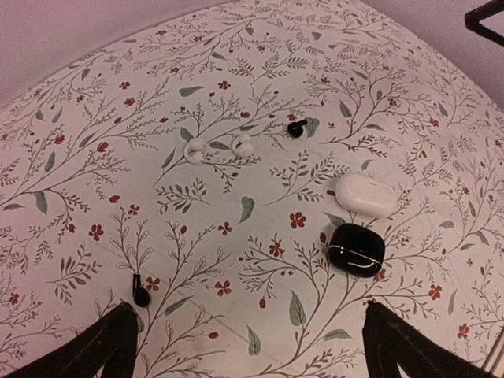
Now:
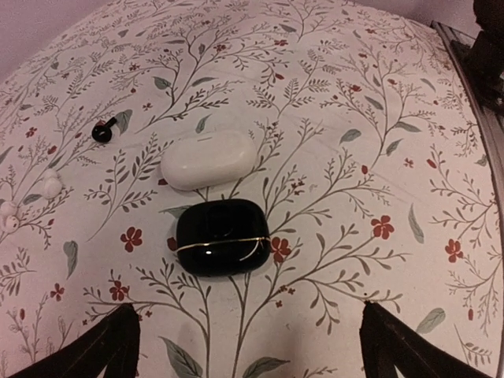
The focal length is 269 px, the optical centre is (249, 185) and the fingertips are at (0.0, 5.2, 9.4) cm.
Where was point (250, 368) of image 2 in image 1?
[331, 332]
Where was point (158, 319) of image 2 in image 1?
[295, 279]
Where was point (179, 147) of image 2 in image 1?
[355, 180]
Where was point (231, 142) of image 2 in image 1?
[386, 195]
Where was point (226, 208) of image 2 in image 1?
[368, 236]
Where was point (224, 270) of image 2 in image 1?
[346, 268]
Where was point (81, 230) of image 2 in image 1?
[260, 194]
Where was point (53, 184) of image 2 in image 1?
[251, 149]
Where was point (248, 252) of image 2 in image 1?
[363, 265]
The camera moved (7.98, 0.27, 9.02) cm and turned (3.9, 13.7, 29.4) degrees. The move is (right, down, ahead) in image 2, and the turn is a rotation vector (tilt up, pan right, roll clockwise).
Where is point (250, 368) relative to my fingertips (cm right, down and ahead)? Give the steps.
In image 1: (331, 332)
Lens distortion: too large to triangulate
Estimated depth ~ 12.2 cm
Right of the camera ~ 0.0 cm
Down from the camera ~ 9.9 cm
From the fingertips = (right, down, depth) - fingertips = (0.0, 9.9, 12.2) - (0.0, 5.2, 9.4) = (0.0, 4.7, 2.8) cm
Would the fingertips close on that exact spot? no
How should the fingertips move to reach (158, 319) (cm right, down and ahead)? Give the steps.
In image 1: (295, 279)
Lens distortion: too large to triangulate
Estimated depth ~ 13.6 cm
Right of the camera ~ -5.2 cm
Down from the camera ~ 7.7 cm
From the fingertips = (right, down, depth) - fingertips = (-5.2, 7.7, 13.6) - (0.0, 5.2, 9.4) = (-5.2, 2.5, 4.2) cm
Would the fingertips close on that exact spot? no
